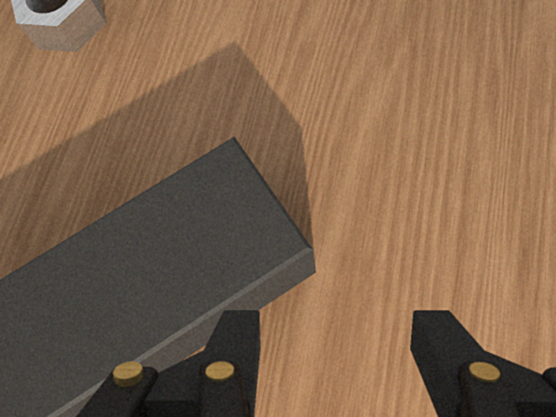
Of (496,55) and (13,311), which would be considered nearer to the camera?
(13,311)

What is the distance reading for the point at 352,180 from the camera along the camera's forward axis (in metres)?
0.220

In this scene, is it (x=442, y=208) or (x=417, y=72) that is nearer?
(x=442, y=208)

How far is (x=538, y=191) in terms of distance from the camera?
210 mm

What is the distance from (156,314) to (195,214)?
0.038m

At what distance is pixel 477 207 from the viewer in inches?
8.27

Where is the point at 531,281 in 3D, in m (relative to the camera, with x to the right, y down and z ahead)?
(0.102, 0.029, 0.197)

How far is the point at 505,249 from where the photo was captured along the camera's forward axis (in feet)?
0.665

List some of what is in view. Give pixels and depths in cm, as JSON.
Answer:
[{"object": "block", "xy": [145, 283], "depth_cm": 17.2}, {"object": "nut", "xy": [59, 23], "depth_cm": 24.2}]

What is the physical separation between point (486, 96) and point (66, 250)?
19.3 cm

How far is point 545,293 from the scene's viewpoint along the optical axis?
195 mm

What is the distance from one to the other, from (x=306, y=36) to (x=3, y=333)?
18.8 cm

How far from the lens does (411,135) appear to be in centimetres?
22.5

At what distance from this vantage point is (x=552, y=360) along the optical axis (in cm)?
18.7

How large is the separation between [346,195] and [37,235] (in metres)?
0.143

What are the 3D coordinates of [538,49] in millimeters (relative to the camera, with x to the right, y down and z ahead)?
(123, -75, 233)

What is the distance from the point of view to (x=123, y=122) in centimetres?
24.3

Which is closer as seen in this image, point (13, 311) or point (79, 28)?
point (13, 311)
